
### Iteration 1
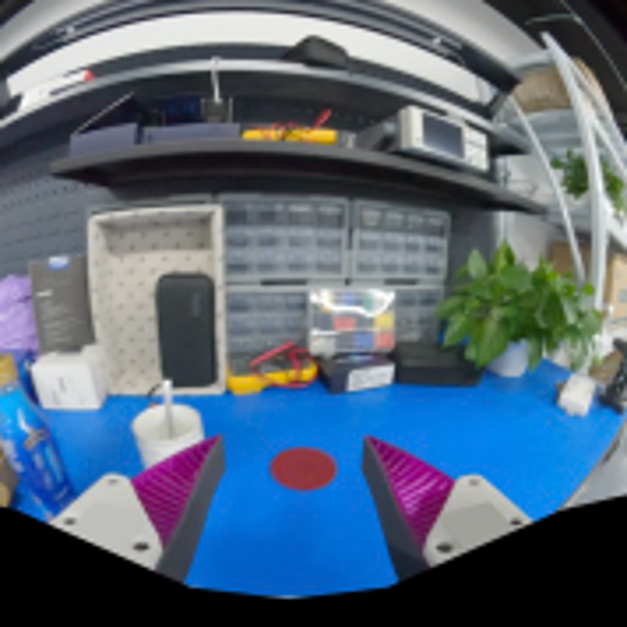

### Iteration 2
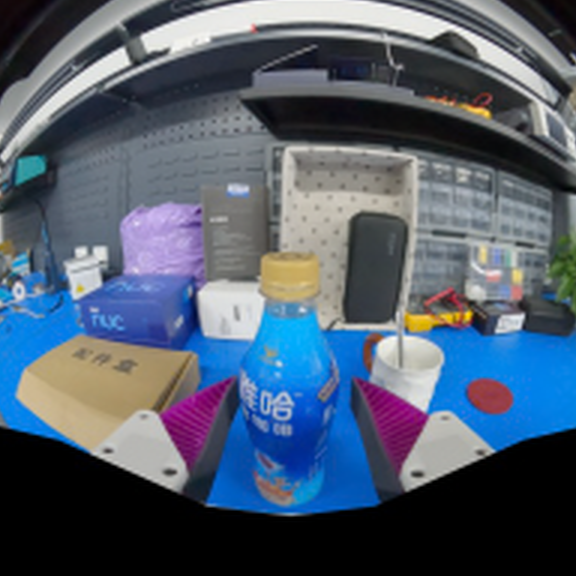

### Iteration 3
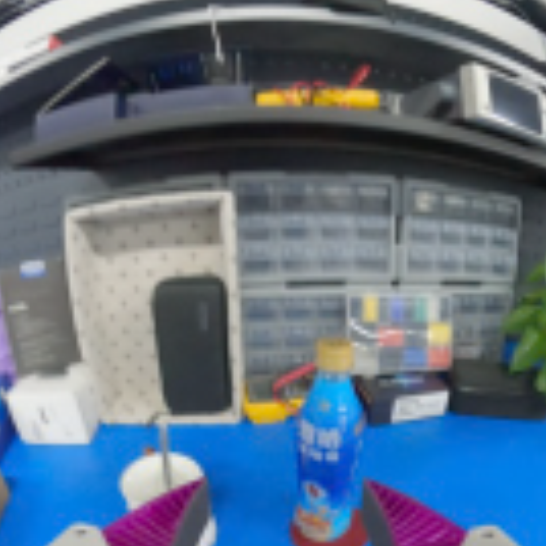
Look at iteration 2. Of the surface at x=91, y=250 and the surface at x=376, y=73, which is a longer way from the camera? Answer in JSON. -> {"estimate": "surface at x=91, y=250"}
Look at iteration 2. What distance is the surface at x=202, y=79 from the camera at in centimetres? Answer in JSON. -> {"estimate_cm": 58.4}
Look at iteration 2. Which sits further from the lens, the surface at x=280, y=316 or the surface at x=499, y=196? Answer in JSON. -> {"estimate": "surface at x=499, y=196"}
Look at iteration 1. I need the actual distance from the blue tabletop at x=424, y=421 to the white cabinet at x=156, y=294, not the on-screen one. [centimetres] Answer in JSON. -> {"estimate_cm": 52.5}
